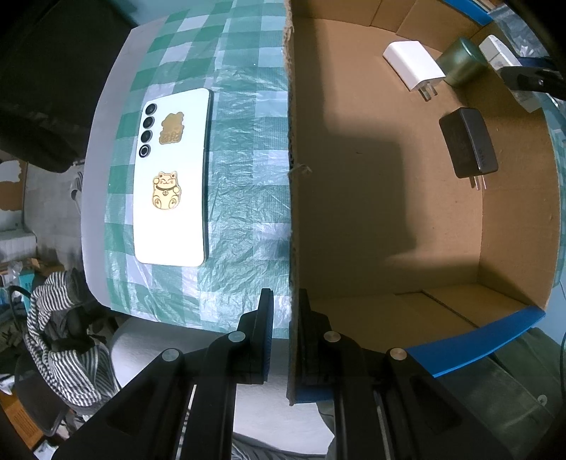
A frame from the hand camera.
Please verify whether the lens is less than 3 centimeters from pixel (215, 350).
no
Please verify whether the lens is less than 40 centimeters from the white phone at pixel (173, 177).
yes
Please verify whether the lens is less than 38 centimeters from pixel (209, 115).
yes
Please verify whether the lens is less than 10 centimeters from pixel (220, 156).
no
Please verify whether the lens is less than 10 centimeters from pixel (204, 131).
no
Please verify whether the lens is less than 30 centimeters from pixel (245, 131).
yes
